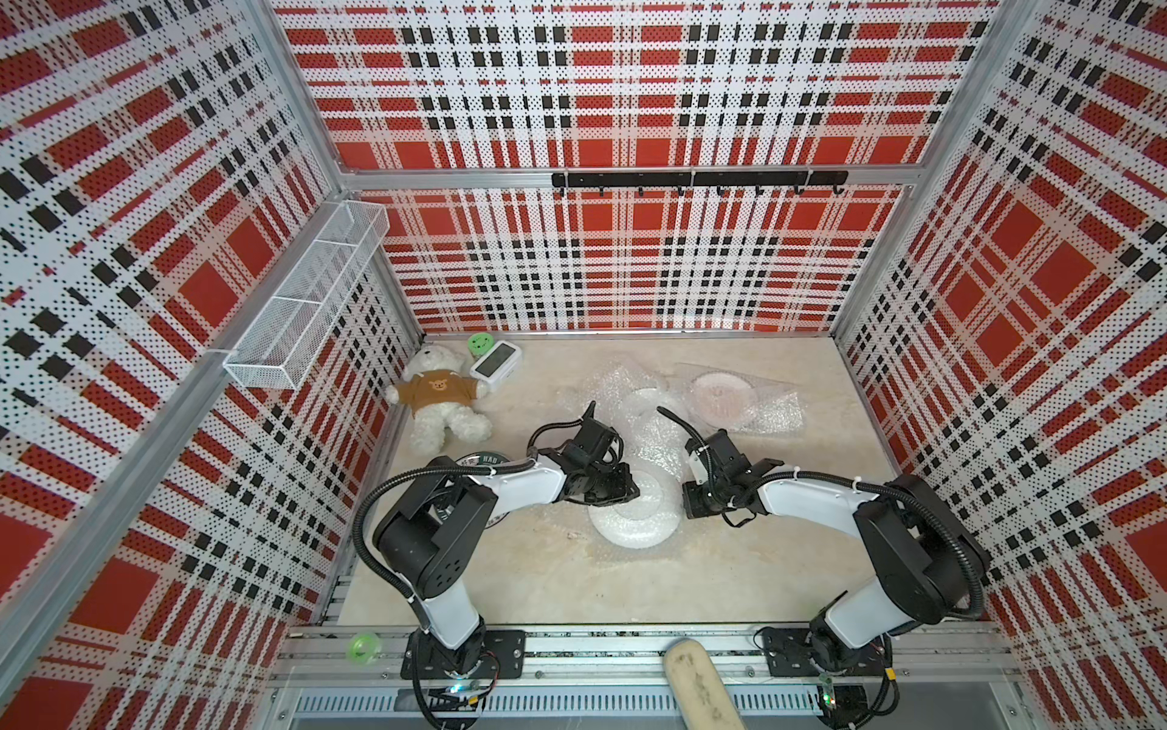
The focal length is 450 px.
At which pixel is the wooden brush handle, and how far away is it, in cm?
(704, 699), 67.2 cm
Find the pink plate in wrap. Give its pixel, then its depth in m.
(723, 400), 1.085 m
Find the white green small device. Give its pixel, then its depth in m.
(491, 368), 1.100 m
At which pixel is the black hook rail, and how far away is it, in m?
(679, 182), 0.894 m
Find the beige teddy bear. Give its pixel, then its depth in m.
(443, 396), 1.030 m
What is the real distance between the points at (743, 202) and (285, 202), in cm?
89.3
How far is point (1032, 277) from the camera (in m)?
0.705
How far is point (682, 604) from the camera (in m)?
0.806
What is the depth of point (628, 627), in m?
0.782
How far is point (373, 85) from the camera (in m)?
0.797
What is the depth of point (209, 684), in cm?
62.6
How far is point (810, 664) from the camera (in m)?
0.733
